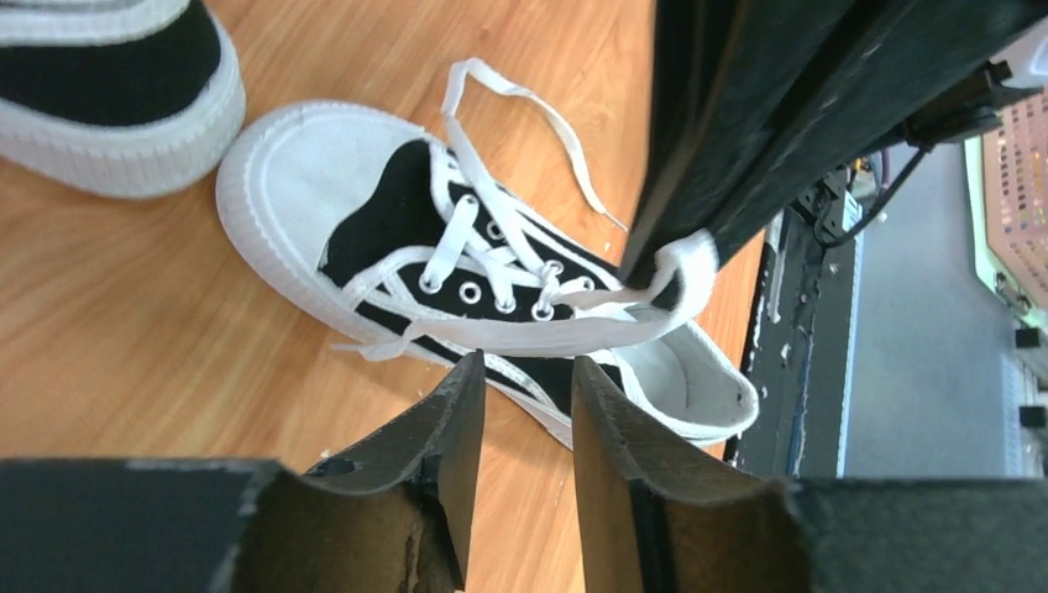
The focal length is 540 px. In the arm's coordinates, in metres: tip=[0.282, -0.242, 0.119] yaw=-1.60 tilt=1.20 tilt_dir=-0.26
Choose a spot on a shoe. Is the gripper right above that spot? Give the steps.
Shoe: pixel (372, 221)
Going straight down, the gripper lands at: (528, 364)
Gap right in the image ≈ -0.031 m
Gap up in the image ≈ 0.059 m
Image right, in the arm's axes = (cos(yaw), sin(yaw)) = (cos(-1.60), sin(-1.60)) = (-0.029, -1.000)
Image up, in the arm's axes = (-sin(yaw), cos(yaw)) = (1.000, -0.029)
Move = gap right × image right + gap up × image up = -0.031 × (-0.029, -1.000) + 0.059 × (1.000, -0.029) = (0.060, 0.029) m
New position = tip + move = (0.282, -0.242) + (0.060, 0.029) = (0.342, -0.213) m
Length of the move = √(0.060² + 0.029²) = 0.067 m
Lined up (within 0.02 m)? 0.067 ≥ 0.02, so no
